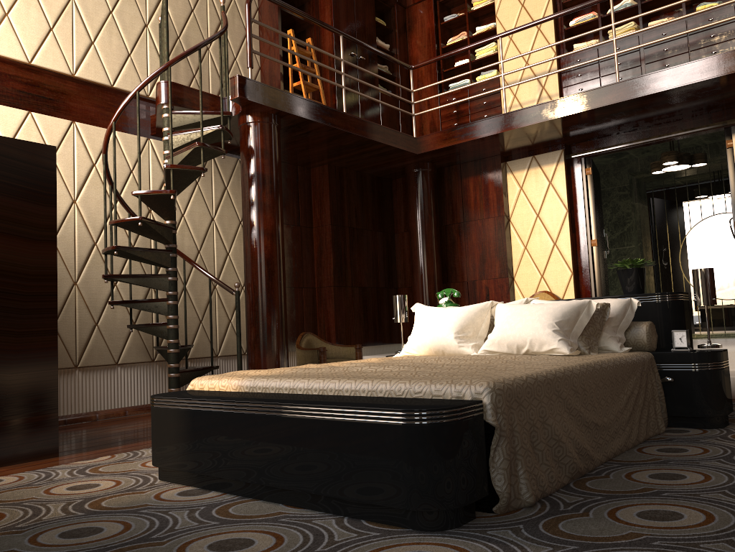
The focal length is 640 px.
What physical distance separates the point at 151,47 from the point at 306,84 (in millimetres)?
1374

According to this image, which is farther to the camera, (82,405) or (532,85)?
(532,85)

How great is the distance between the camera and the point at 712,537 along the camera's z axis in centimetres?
153

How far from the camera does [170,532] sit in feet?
5.82

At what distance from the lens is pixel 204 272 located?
4864 millimetres

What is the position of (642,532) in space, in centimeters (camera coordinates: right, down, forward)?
(68, 64, 159)

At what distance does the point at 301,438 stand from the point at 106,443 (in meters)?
1.97

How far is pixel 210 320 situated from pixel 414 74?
3900mm

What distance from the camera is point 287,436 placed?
197 centimetres

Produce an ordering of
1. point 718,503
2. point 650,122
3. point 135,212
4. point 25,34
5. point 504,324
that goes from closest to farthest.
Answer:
point 718,503 → point 504,324 → point 25,34 → point 135,212 → point 650,122

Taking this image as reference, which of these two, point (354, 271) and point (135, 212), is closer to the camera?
point (135, 212)

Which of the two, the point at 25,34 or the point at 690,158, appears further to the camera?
the point at 690,158

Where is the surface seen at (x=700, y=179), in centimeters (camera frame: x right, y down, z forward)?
(366, -106, 698)

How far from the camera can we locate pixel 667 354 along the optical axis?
3.05m

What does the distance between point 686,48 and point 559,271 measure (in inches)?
85.3

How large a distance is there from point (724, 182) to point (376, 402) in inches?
251

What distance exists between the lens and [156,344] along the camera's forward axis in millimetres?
4942

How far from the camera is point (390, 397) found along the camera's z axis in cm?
199

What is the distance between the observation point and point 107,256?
14.1 ft

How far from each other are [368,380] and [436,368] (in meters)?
0.35

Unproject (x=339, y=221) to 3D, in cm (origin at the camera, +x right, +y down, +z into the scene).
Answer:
(-28, -55, 638)

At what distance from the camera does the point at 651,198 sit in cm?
730

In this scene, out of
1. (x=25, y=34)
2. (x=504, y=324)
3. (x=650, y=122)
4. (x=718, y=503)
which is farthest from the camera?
(x=650, y=122)
